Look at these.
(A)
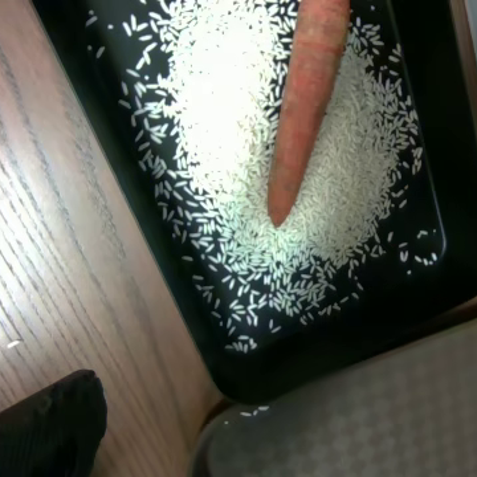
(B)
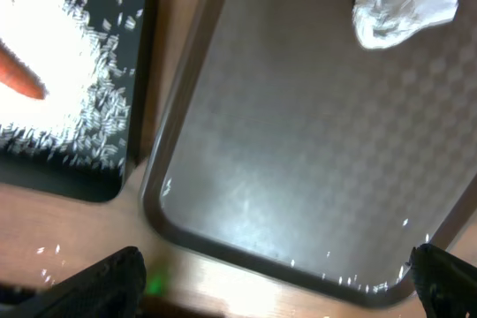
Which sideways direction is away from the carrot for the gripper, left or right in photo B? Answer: right
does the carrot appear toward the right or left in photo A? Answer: right
